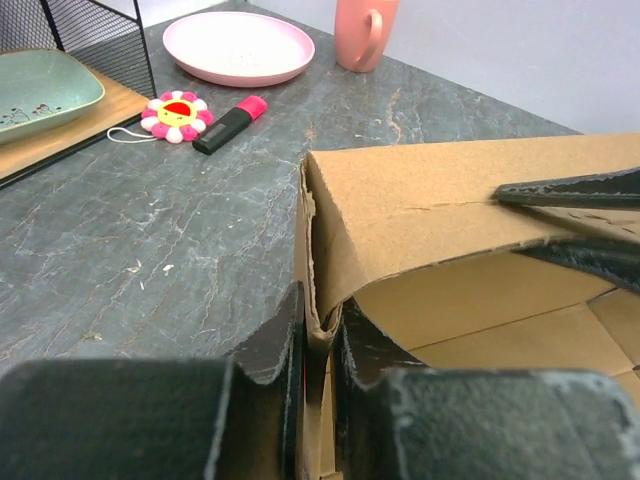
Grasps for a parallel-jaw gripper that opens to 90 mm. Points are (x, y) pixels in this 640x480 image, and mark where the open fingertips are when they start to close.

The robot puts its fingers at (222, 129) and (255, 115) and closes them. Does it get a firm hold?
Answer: No

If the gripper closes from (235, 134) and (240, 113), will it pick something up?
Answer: No

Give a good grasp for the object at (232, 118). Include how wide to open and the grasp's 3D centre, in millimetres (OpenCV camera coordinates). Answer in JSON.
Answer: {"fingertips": [[221, 105], [268, 132]], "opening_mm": 73, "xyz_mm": [-92, -139, 444]}

